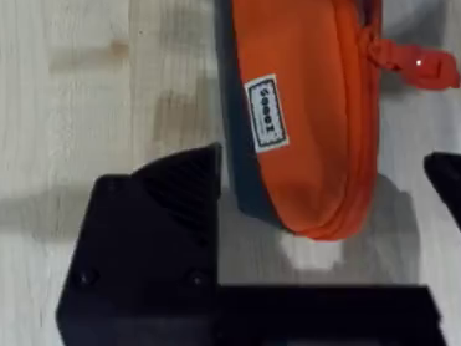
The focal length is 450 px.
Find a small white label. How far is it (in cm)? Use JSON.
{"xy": [264, 112], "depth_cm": 22.7}
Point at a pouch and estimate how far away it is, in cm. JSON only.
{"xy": [296, 61], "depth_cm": 20.8}
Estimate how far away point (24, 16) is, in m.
0.27
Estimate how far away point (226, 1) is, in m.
0.29
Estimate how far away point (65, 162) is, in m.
0.25
